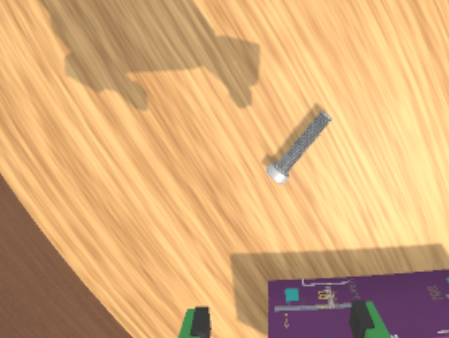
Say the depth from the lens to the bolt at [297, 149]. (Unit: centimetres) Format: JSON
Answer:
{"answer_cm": 30.2}
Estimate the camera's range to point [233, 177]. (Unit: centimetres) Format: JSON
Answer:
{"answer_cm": 33.1}
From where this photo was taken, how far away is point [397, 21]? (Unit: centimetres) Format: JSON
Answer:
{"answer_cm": 27.2}
